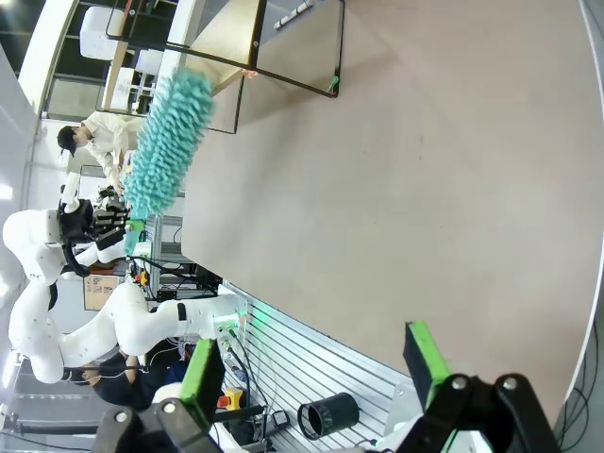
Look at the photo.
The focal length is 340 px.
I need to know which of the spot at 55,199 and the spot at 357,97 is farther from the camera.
When the spot at 55,199 and the spot at 357,97 are compared by camera distance, the farther is the spot at 55,199.
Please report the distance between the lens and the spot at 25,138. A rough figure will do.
The camera is separated from the spot at 25,138 by 373 cm.
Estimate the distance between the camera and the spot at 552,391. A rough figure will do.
The spot at 552,391 appears at a camera distance of 24 cm.
